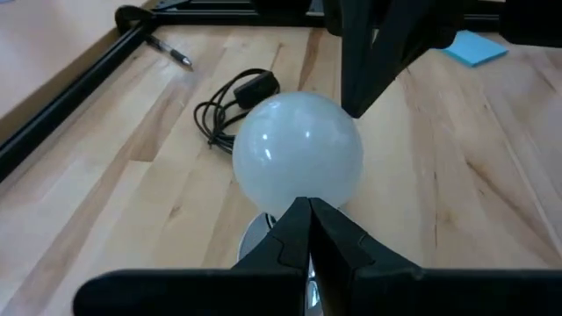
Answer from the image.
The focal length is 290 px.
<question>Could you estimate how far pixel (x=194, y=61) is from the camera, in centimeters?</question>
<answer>Roughly 43.8 centimeters.</answer>
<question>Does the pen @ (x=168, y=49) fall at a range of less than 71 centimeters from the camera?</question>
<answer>Yes</answer>
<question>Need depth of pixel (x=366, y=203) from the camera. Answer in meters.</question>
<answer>It's roughly 0.257 meters from the lens.</answer>
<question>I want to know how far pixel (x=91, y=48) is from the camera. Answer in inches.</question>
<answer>Estimated at 18.7 inches.</answer>
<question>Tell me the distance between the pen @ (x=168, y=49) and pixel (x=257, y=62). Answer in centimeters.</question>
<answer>The distance is about 15.2 centimeters.</answer>
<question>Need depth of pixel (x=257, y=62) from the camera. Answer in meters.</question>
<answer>About 0.426 meters from the camera.</answer>
